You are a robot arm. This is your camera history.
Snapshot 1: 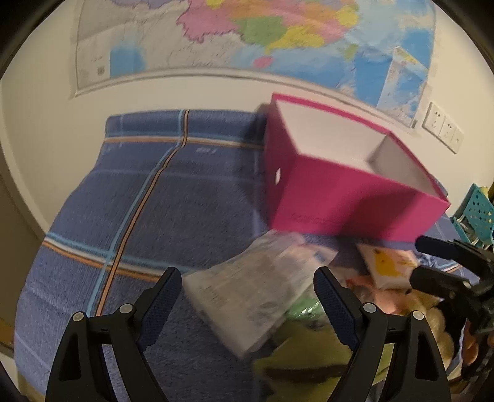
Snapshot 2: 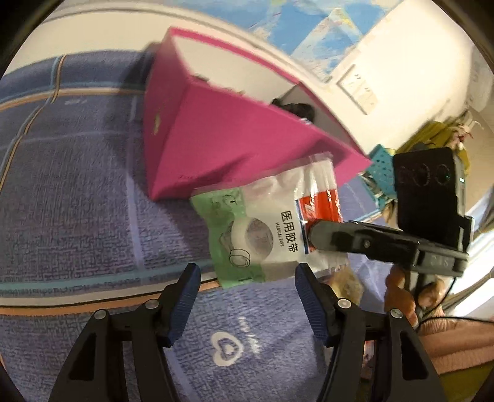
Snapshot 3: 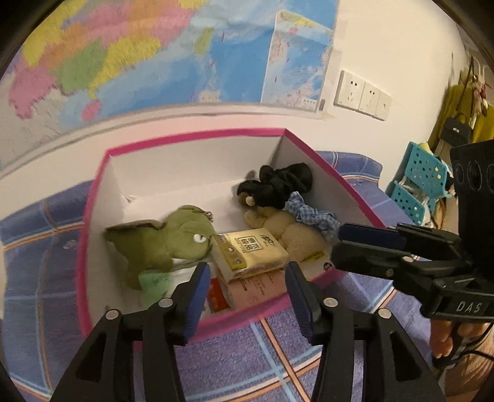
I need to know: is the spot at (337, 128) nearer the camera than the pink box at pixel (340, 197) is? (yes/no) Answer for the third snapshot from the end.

No.

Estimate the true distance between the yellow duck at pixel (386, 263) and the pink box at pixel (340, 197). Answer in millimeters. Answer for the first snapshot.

It's about 114 mm.

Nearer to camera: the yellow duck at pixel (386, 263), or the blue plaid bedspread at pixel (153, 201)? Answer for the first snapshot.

The yellow duck.

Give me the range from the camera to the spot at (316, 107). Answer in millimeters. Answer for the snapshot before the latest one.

About 309 mm from the camera.

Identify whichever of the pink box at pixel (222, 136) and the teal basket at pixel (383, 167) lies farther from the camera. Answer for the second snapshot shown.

The teal basket is further away.

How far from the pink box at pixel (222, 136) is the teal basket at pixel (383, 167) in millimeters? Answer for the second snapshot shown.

roughly 975 mm

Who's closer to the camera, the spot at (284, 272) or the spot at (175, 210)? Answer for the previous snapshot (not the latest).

Should be the spot at (284, 272).

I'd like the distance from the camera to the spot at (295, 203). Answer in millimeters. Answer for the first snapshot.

192 mm from the camera.

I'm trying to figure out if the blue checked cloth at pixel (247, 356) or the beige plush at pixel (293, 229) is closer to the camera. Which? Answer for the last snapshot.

That would be the blue checked cloth.

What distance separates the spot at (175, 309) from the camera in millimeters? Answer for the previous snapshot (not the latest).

I'd estimate 72 mm.

